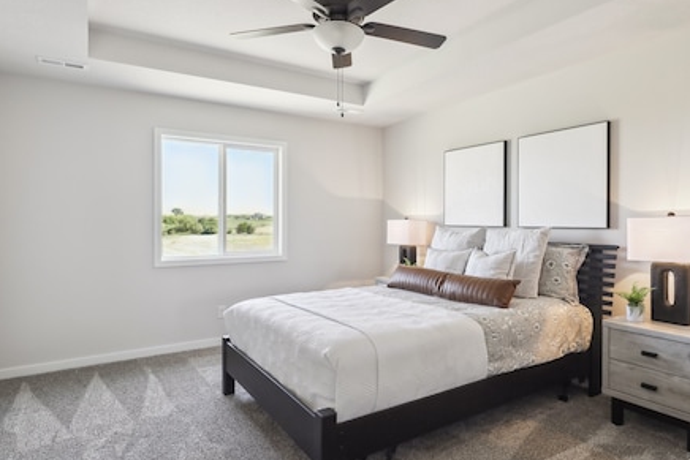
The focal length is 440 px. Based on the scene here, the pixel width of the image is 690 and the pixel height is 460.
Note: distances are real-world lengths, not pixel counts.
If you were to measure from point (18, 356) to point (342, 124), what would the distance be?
3.91m

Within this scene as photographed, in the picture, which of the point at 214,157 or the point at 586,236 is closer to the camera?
the point at 586,236

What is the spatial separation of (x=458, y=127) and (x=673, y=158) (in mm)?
2098

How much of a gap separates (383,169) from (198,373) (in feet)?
10.7

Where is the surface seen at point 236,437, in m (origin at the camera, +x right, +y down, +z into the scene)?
(-0.64, 1.25, 2.73)

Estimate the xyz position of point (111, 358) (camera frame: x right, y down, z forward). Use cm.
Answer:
(-213, 118, 425)

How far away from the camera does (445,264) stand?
3.80m

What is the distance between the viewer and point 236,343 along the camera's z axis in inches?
127

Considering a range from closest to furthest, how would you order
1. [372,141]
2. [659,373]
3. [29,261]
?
[659,373], [29,261], [372,141]

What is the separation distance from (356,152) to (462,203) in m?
1.69

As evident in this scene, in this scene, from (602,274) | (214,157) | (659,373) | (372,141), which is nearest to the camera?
(659,373)

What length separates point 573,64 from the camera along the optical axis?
3409mm

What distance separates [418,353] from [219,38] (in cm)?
294

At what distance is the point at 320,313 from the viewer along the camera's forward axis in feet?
9.30

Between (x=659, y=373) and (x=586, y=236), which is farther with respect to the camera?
(x=586, y=236)

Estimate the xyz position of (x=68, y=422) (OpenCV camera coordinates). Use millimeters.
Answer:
(-1765, 1245, 3005)

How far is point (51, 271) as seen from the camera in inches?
160

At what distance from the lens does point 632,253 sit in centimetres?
272

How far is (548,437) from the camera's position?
8.43ft

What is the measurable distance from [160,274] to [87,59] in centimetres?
201

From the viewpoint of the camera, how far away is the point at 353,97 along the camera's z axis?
4737 millimetres

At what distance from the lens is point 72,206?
413cm

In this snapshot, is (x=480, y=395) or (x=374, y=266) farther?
(x=374, y=266)
